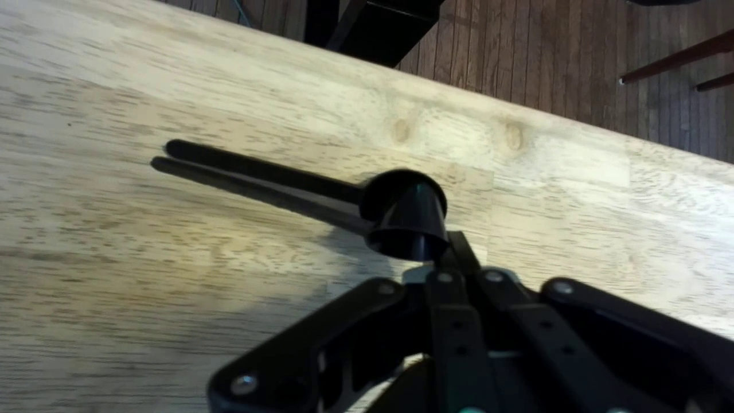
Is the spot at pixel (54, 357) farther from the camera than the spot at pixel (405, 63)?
no
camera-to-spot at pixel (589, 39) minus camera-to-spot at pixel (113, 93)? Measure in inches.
54.0 inches
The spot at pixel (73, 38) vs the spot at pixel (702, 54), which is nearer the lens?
the spot at pixel (73, 38)
